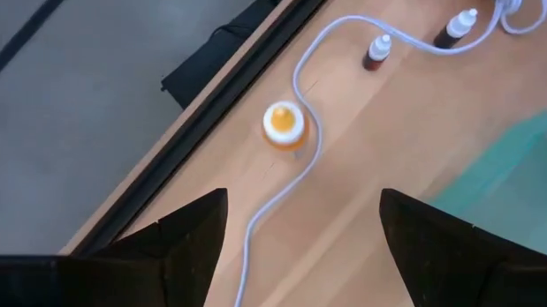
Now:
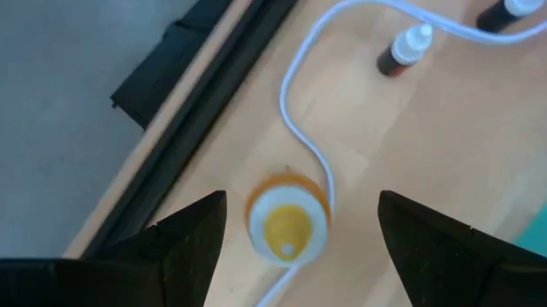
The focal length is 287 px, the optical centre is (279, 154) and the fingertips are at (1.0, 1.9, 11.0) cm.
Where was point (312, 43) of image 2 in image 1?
[318, 43]
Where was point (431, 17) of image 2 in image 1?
[398, 32]
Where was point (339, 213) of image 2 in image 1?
[322, 160]
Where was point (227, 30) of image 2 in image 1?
[261, 31]
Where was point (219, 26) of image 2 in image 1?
[256, 29]
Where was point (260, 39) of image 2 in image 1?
[283, 39]
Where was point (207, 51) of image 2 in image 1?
[245, 44]
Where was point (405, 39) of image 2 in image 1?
[375, 42]
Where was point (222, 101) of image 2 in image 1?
[254, 75]
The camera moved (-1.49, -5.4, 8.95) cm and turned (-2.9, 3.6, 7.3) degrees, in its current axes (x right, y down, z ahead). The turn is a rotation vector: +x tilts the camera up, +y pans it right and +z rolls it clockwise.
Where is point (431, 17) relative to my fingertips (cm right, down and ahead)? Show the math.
Match in image 1: (398, 32)
Lens distortion: small
Corrected for the turn = (398, 32) rotated by (2.9, -3.6, -7.3) degrees = (363, 4)
Parallax in x = 363 - 431 = -68 px
Pixels from centre = 363 - 279 = 84 px
Depth = (focal length × move right - pixels from centre × move ahead) / parallax = (287 × (-1.49) - 84 × 8.95) / (-68) = (-427.63 - 751.8) / (-68) = -1179.43 / (-68) = 17.3 cm
Right of the camera ≈ 9.3 cm
Down from the camera ≈ -8.4 cm
Offset = (right, down, depth) - fingertips = (9.3, -8.4, 17.3) - (1.0, 1.9, 11.0) = (8.3, -10.3, 6.3) cm
Is that point where the fingertips would close? no
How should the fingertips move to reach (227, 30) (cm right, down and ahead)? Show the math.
Match in image 1: (261, 31)
Lens distortion: small, but the shift is too small to rely on once the turn is undone
Depth ≈ 17.9 cm
Right of the camera = (x - centre x) × depth / focal length = (227 - 279) × 17.9 / 287 = -3.2 cm
Down from the camera = (y - centre y) × depth / focal length = (30 - 154) × 17.9 / 287 = -7.7 cm
Offset = (right, down, depth) - fingertips = (-3.2, -7.7, 17.9) - (1.0, 1.9, 11.0) = (-4.2, -9.6, 6.9) cm
Is that point where the fingertips would close? no
